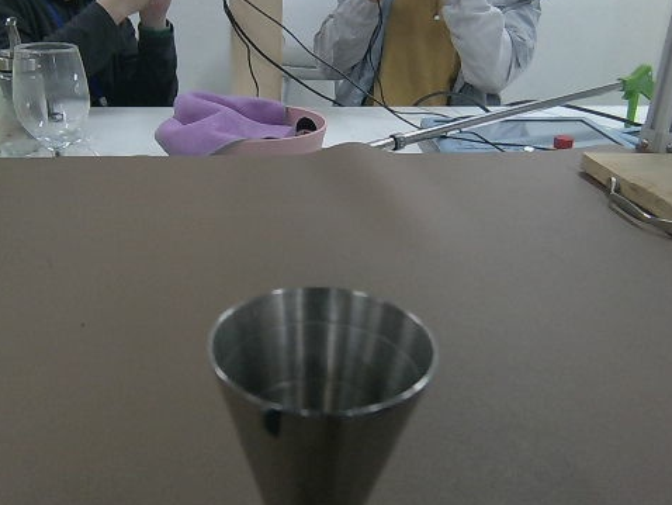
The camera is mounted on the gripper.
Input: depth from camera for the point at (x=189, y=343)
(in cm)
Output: 34.1 cm
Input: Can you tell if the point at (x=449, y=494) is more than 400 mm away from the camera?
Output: no
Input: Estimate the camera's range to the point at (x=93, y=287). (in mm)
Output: 390 mm
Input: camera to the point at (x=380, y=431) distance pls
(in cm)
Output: 12.4 cm
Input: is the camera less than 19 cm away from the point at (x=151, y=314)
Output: no
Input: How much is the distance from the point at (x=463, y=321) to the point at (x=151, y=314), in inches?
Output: 7.0 in
